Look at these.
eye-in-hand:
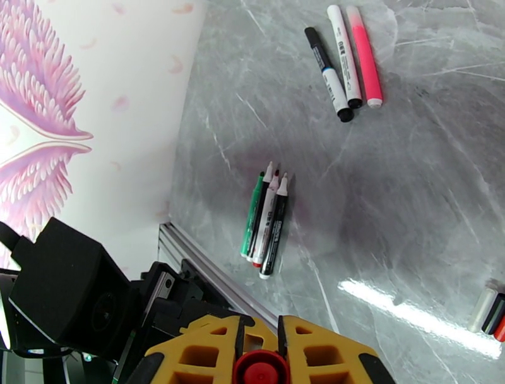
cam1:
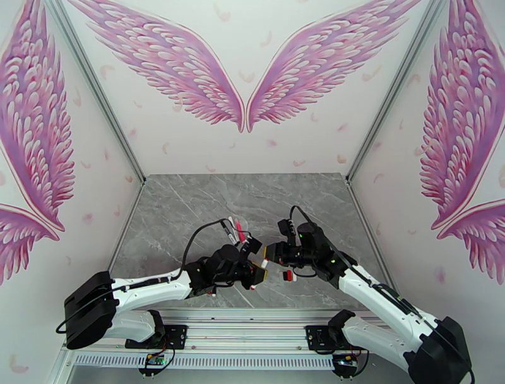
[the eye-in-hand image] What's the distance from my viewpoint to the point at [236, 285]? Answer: 0.410 m
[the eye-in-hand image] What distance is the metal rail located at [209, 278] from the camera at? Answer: 0.475 m
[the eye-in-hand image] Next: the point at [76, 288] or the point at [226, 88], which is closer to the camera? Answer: the point at [76, 288]
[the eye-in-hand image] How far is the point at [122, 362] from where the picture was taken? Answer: 0.111 m
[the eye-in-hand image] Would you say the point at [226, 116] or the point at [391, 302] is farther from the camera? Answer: the point at [226, 116]
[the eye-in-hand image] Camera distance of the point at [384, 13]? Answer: 0.212 m
